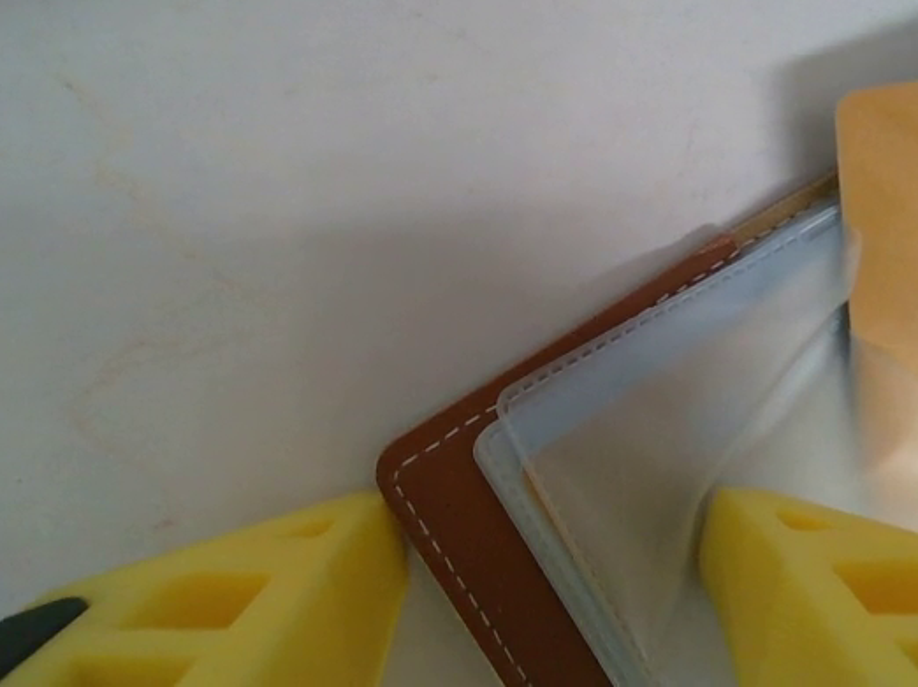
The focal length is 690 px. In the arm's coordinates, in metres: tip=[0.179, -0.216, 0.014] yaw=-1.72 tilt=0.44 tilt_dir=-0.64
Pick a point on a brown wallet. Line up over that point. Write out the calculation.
Brown wallet: at (433, 485)
Going straight down, the gripper lands at: (554, 521)
Error right in the image ≈ -0.016 m
Error up in the image ≈ 0.008 m
Image right, in the arm's axes = (cos(yaw), sin(yaw)) = (cos(-1.72), sin(-1.72)) = (-0.149, -0.989)
Image up, in the arm's axes = (-sin(yaw), cos(yaw)) = (0.989, -0.149)
Move = error right · image right + error up · image up = -0.016 · (-0.149, -0.989) + 0.008 · (0.989, -0.149) = (0.010, 0.015) m
Goal = tip + move = (0.179, -0.216) + (0.010, 0.015) = (0.189, -0.201) m
Distance to move = √(0.010² + 0.015²) = 0.018 m
Lined up to begin with (within 0.02 m)? 0.018 < 0.02, so yes
